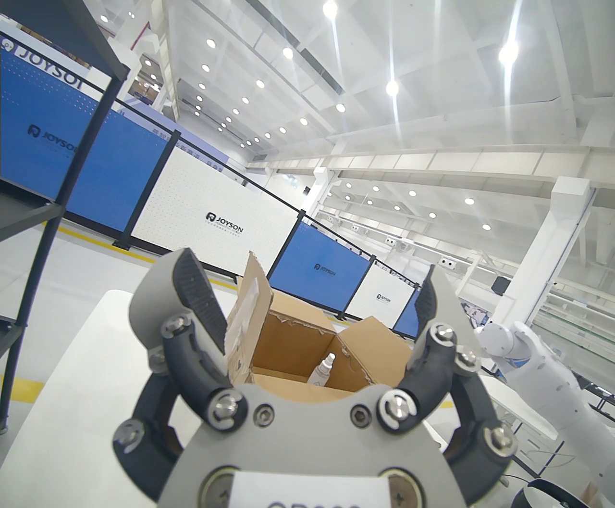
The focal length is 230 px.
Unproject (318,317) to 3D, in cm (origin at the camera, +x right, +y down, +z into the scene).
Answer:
(1.5, 18.9, 69.1)

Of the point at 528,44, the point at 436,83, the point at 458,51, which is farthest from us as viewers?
the point at 436,83

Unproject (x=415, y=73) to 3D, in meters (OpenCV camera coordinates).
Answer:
(2.602, -4.648, 5.650)

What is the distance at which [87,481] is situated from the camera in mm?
226

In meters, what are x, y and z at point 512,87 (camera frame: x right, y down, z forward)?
(4.621, -3.890, 4.881)

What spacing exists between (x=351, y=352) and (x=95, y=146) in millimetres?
2520

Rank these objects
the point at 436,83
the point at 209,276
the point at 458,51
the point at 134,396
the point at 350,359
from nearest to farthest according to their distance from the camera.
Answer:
the point at 134,396 < the point at 350,359 < the point at 209,276 < the point at 458,51 < the point at 436,83

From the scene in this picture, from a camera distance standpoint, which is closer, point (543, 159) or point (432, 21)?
point (432, 21)

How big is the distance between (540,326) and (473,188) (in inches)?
170.01

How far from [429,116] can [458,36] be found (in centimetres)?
207.4

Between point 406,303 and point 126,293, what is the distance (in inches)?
179.04

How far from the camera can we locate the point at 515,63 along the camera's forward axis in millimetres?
4402

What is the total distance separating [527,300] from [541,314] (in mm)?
1438

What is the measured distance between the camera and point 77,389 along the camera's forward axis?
0.31m

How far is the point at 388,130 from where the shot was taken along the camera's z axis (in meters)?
7.15

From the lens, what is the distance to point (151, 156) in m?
1.98

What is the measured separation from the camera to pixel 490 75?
4972 mm

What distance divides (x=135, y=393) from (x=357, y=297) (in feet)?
11.73

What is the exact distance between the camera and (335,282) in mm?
3429

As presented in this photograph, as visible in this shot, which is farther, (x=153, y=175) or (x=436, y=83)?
(x=436, y=83)

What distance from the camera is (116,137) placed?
1.82 m

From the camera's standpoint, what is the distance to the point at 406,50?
526.6cm

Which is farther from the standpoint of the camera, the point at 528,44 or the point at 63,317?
the point at 528,44
